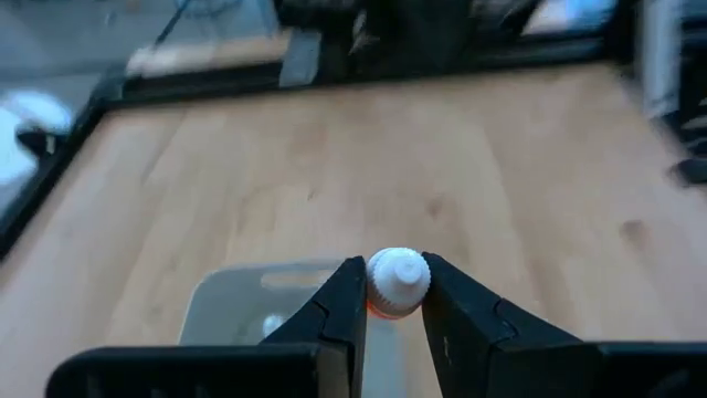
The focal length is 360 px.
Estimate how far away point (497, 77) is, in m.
0.478
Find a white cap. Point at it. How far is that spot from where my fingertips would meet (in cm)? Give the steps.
Where the fingertips would meet: pixel (389, 265), depth ≈ 11.0 cm
White cap: pixel (396, 266), depth ≈ 8.4 cm
Ahead = object depth − fingertip depth = 8.4 − 11.0 = -2.6 cm
Right of the fingertips ≈ -0.1 cm
Down from the fingertips ≈ -0.4 cm
Distance = √(ahead² + right² + down²) = √((-2.6)² + (-0.1)² + (-0.4)²) = 2.6 cm
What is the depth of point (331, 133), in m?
0.454
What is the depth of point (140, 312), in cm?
33.2
